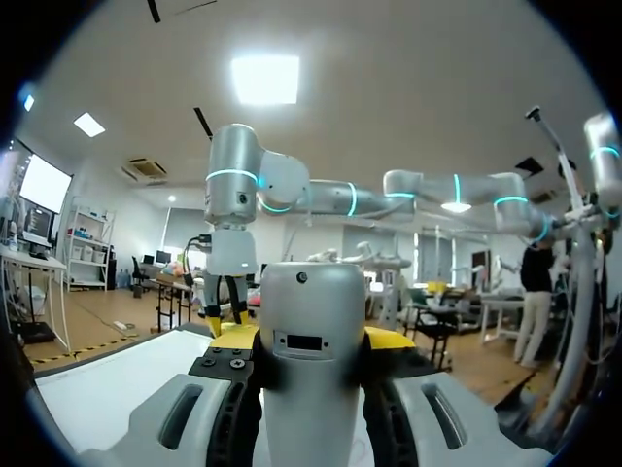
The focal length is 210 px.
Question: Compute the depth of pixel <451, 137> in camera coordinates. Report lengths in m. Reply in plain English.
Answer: The camera sees pixel <451, 137> at a depth of 1.890m.

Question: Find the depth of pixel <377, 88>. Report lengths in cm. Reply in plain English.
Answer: From the viewpoint of this photo, pixel <377, 88> is 148.0cm away.

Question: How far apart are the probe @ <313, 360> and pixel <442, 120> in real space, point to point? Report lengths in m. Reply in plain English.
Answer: Straight-line distance, the probe @ <313, 360> to pixel <442, 120>: 2.536m.

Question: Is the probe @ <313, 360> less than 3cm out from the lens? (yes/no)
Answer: No

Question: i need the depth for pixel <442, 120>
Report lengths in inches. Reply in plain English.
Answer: The range from the camera to pixel <442, 120> is 65.8in.

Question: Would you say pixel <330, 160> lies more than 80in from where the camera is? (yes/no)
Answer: Yes

